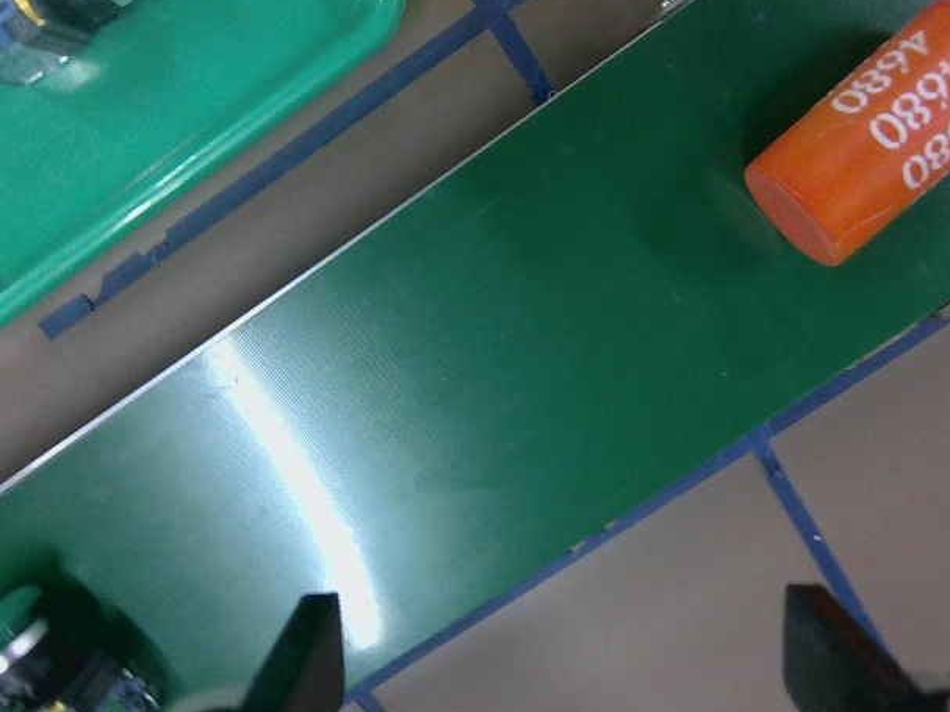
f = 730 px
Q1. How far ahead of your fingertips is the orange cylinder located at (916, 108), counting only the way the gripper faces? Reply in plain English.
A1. For the fingertips to be even with the orange cylinder located at (916, 108), the arm must advance 0.086 m.

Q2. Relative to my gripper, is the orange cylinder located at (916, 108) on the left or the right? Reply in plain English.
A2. The side of the gripper that the orange cylinder located at (916, 108) is on is the right.

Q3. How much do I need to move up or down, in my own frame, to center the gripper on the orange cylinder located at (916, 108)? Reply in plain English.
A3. For the arm to point straight at the orange cylinder located at (916, 108), its up/down shift in the gripper's own frame is 0.124 m up.

